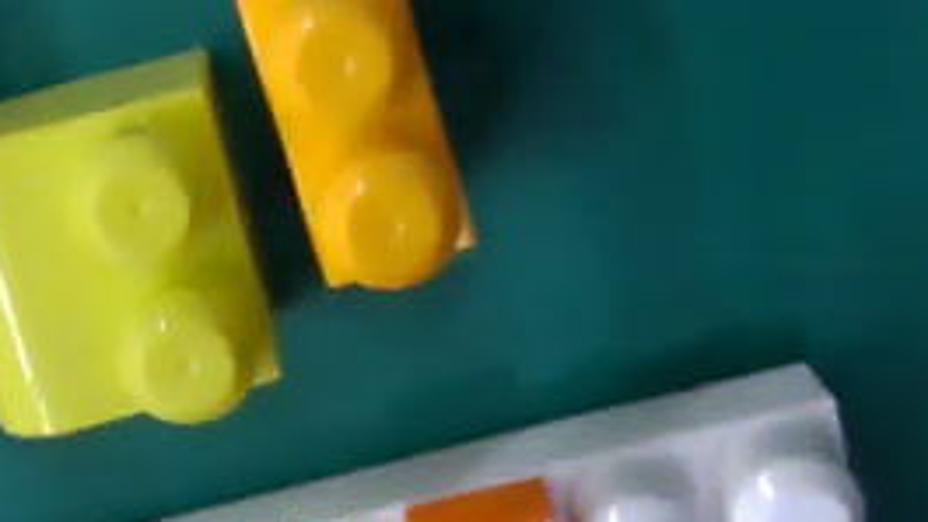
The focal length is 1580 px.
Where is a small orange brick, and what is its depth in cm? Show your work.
Location: (351, 117)
Endpoints: (283, 136), (434, 91)
Apparent size = √((434 - 283)² + (136 - 91)²) = 158 px
Real size ≈ 3.0 cm
Depth = focal length × real size / apparent size = 1580 × 3.0 / 158 = 30.0 cm
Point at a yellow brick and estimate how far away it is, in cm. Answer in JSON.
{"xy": [106, 236], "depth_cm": 30.4}
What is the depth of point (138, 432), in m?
0.366
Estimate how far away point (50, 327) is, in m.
0.320
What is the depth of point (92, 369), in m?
0.321
